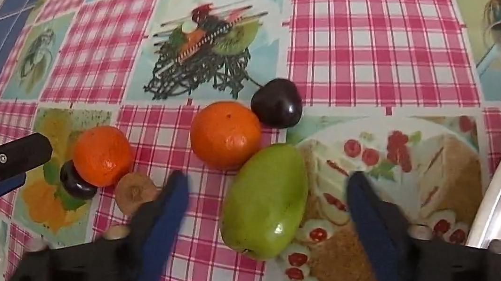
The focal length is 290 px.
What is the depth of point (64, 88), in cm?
22.1
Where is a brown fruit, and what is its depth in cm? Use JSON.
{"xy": [135, 187], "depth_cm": 14.1}
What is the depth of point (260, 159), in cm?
12.6
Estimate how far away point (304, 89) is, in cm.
16.7
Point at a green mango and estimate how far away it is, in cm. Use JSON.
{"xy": [266, 201], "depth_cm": 11.4}
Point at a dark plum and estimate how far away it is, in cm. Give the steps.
Location: (276, 102)
Edges: (264, 85), (293, 126)
Size in the image = sqrt((293 - 264)^2 + (126 - 85)^2) = 50 px
True size: about 2.7 cm
Distance = focal length * true size / size in the image = 290 * 2.7 / 50 = 15.7 cm
